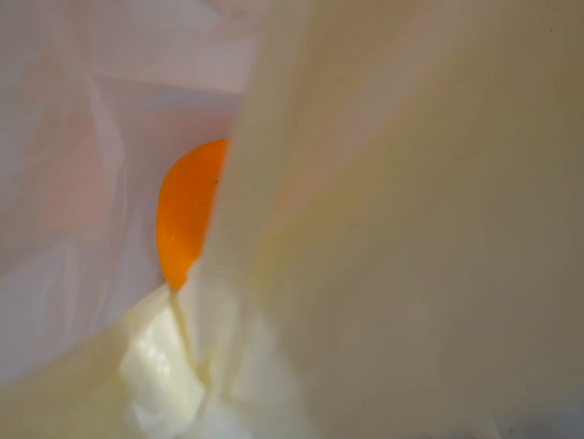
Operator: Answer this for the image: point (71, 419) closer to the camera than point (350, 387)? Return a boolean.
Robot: True
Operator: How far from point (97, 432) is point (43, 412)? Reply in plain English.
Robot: The segment joining point (43, 412) and point (97, 432) has a length of 0.8 inches.
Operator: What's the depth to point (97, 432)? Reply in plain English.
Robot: Judging by eye, point (97, 432) is 4.8 inches from the camera.
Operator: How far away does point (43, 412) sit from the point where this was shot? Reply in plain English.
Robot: Point (43, 412) lies at roughly 4.9 inches from the camera.
